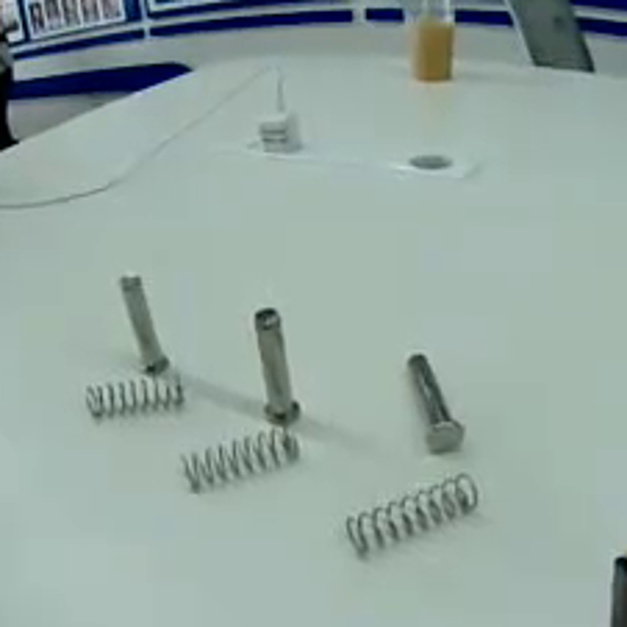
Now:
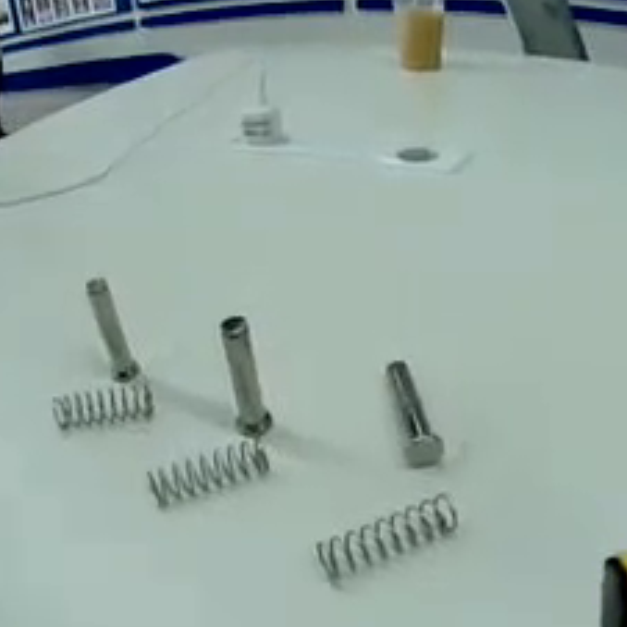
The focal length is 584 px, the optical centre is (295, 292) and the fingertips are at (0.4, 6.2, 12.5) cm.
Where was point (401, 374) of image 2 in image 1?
[421, 366]
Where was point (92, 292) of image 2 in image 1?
[125, 288]
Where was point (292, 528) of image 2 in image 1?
[316, 513]
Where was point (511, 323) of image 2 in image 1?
[523, 319]
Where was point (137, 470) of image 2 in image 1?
[170, 455]
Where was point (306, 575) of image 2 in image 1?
[329, 558]
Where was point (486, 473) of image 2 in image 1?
[503, 459]
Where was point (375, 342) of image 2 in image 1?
[395, 334]
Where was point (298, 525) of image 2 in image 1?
[322, 510]
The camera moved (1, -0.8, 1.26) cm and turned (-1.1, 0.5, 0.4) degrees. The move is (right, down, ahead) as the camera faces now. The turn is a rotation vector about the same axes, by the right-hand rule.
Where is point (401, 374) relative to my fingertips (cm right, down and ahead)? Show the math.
Same point in image 1: (421, 366)
Lens distortion: small
Without the rotation = (421, 366) rotated by (1.1, -0.5, -0.4) degrees = (416, 354)
Disparity in y = 354 - 374 = -20 px
Pixels from centre = 354 - 292 = 62 px
Depth = (focal length · move down - pixels from centre · move ahead) / disparity = (584 · (-0.8) - 62 · 1.26) / (-20) = (-467.2 - 78.12) / (-20) = -545.32 / (-20) = 27.3 cm
Right of the camera = (x - centre x) · depth / focal length = (401 - 295) · 27.3 / 584 = 5.0 cm
Down from the camera = (y - centre y) · depth / focal length = (374 - 292) · 27.3 / 584 = 3.8 cm
From the fingertips = (right, down, depth) - fingertips = (5.0, 3.8, 27.3) - (0.4, 6.2, 12.5) = (4.6, -2.4, 14.8) cm
Is that point where the fingertips would close? no
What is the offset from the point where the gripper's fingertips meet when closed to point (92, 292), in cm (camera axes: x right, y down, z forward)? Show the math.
Same point in image 1: (125, 288)
Lens distortion: too large to triangulate
Depth ≈ 27.8 cm
Right of the camera ≈ -10.1 cm
Down from the camera ≈ 0.0 cm
From the fingertips = (right, down, depth) - fingertips = (-10.1, 0.0, 27.8) - (0.4, 6.2, 12.5) = (-10.5, -6.2, 15.3) cm
Is that point where the fingertips would close? no
